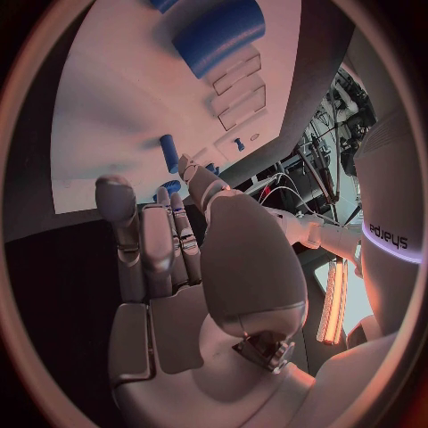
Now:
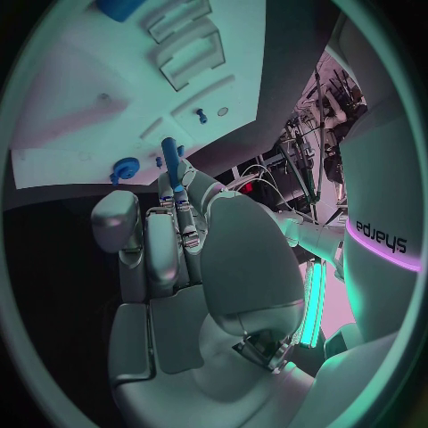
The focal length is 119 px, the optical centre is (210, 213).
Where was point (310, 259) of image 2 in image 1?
[332, 259]
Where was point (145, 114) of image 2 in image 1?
[194, 146]
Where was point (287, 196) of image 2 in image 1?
[306, 197]
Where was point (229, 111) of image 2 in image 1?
[259, 136]
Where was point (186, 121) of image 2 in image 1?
[225, 148]
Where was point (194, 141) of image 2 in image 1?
[227, 161]
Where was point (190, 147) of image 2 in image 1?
[223, 166]
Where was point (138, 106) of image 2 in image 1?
[189, 141]
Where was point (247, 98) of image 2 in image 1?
[274, 122]
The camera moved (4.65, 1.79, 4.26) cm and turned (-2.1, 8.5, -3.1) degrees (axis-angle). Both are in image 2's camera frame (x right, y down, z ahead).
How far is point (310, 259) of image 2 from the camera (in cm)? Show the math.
Same point in image 1: (332, 259)
Lens distortion: too large to triangulate
Depth by eye ~ 53.5 cm
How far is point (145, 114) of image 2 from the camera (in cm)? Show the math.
Same point in image 1: (194, 146)
Lens distortion: too large to triangulate
Depth by eye ~ 14.2 cm
